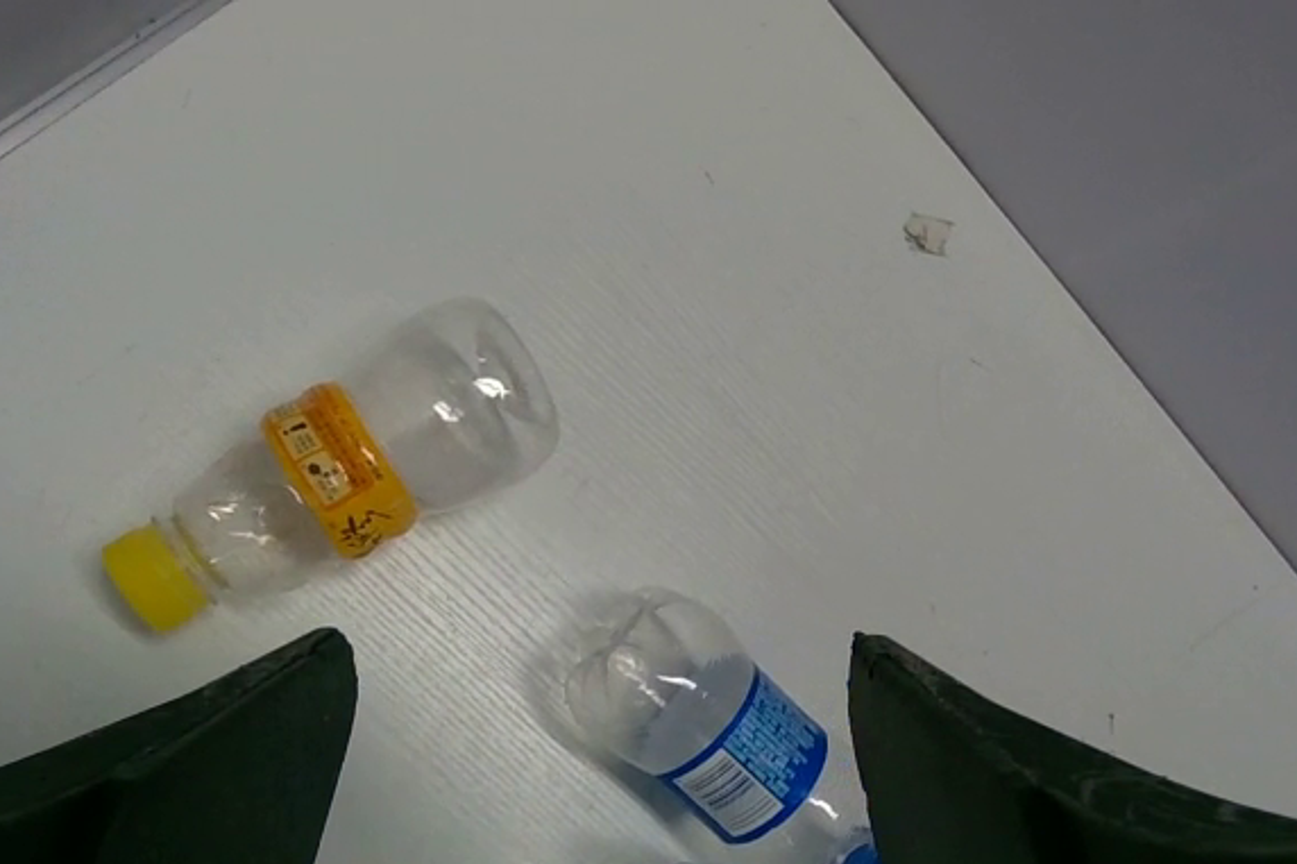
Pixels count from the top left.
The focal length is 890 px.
Which way the yellow-labelled bottle at [443, 420] moves to reach the blue-capped bottle at [670, 692], left or right in the image: right.
Vertical direction of the yellow-labelled bottle at [443, 420] from the blue-capped bottle at [670, 692] in the frame: up
